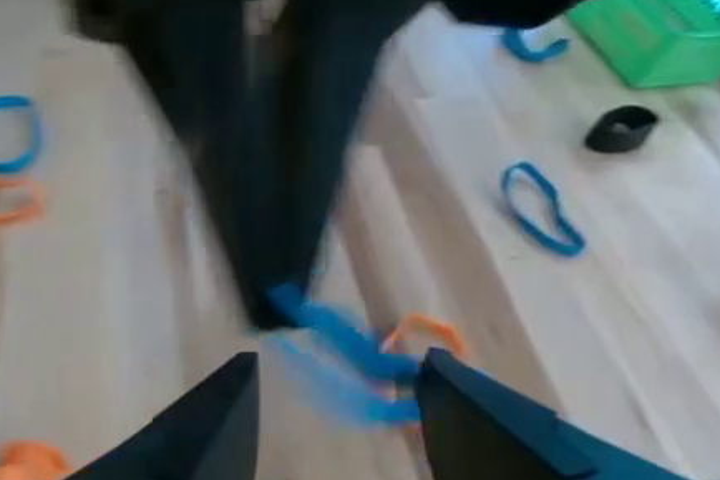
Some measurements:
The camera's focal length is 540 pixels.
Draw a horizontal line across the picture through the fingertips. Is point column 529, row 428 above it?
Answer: no
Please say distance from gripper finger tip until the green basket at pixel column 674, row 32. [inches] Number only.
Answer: 17
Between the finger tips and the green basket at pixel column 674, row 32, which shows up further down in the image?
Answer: the finger tips
